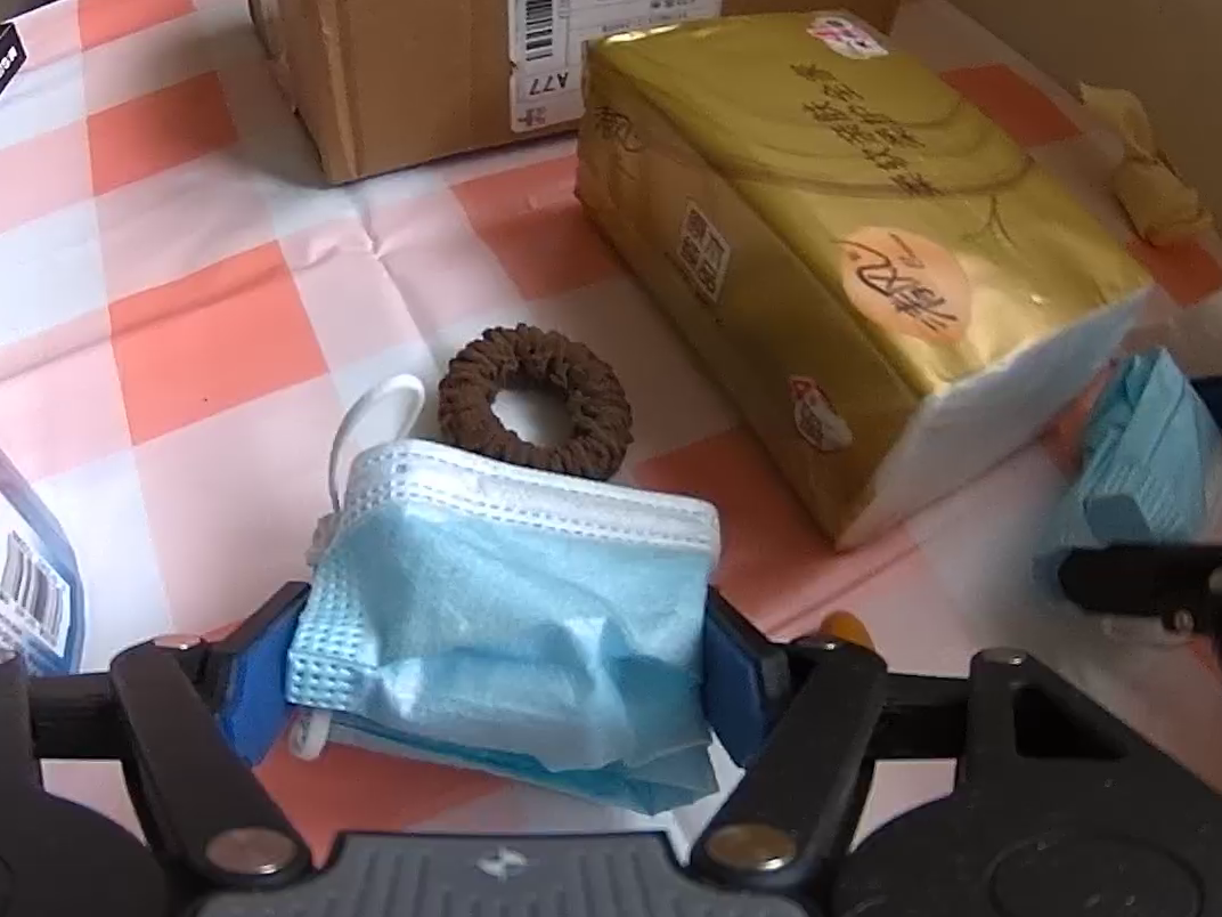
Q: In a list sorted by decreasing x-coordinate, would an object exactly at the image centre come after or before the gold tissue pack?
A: after
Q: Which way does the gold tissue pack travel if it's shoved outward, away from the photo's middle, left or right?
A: right
